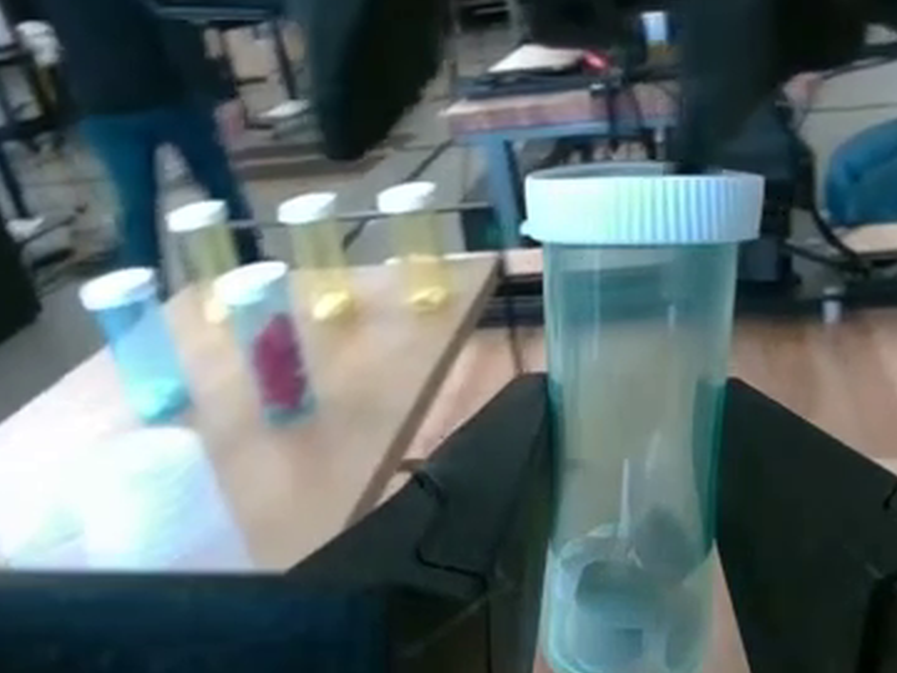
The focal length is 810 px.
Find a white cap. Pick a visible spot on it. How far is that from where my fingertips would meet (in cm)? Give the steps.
Where the fingertips would meet: at (643, 417), depth ≈ 11.0 cm
White cap: at (604, 205), depth ≈ 8.5 cm
Ahead = object depth - fingertip depth = 8.5 - 11.0 = -2.5 cm
Right of the fingertips ≈ -0.6 cm
Down from the fingertips ≈ -2.6 cm
Distance = √(ahead² + right² + down²) = √((-2.5)² + (-0.6)² + (-2.6)²) = 3.7 cm
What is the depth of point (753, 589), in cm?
8.5
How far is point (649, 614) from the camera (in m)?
0.093
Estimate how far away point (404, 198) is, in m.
0.397
